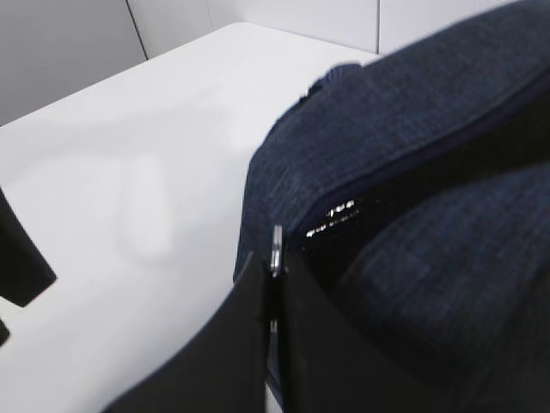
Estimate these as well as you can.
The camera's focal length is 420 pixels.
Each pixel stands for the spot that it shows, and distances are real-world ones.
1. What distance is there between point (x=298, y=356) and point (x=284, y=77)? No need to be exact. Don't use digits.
fifty-seven centimetres
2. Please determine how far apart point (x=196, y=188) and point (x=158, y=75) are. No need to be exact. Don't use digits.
thirty-two centimetres
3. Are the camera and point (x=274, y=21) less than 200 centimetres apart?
yep
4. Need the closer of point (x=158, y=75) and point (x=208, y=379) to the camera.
point (x=208, y=379)
